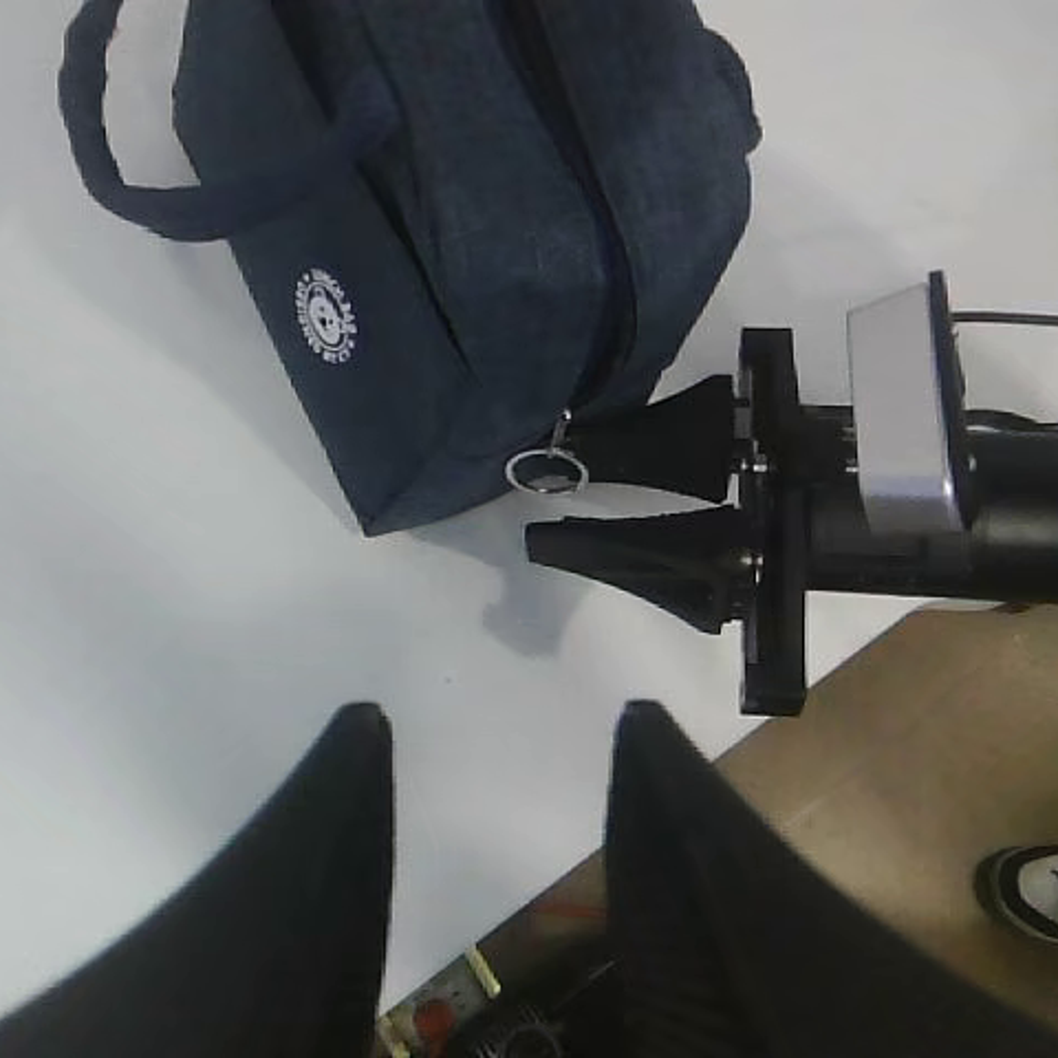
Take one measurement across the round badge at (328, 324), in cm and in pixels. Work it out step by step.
Actual span ≈ 3.3 cm
Endpoints: (311, 272), (341, 362)
Span in the image = √((341 − 311)² + (362 − 272)²) = 95 px
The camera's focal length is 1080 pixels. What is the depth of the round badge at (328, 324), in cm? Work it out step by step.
Distance from the camera = focal length × actual span / span in the image = 1080 × 3.3 / 95 = 37.5 cm
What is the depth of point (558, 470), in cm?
39.0
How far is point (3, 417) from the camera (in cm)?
42.9
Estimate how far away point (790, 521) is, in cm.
29.0
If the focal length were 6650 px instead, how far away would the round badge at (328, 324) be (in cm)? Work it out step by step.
Distance from the camera = focal length × actual span / span in the image = 6650 × 3.3 / 95 = 231.0 cm
